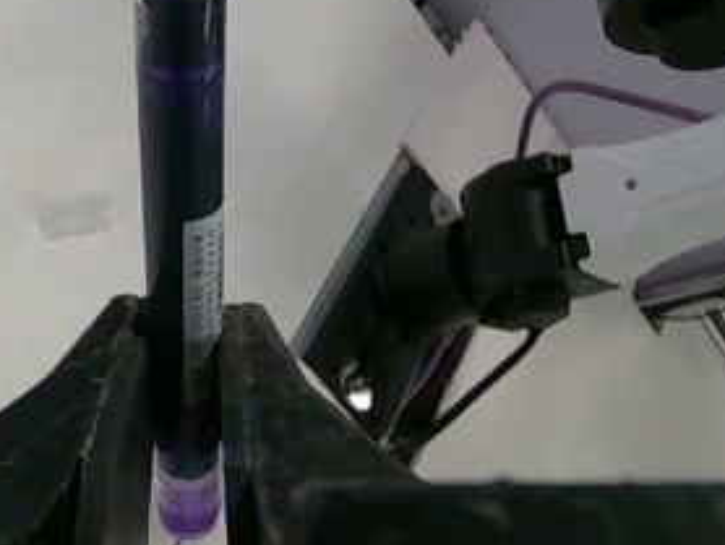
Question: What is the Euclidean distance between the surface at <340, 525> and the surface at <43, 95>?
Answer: approximately 486 mm

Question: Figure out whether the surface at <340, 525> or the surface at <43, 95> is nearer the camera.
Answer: the surface at <340, 525>

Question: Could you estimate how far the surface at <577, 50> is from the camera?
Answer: approximately 851 mm

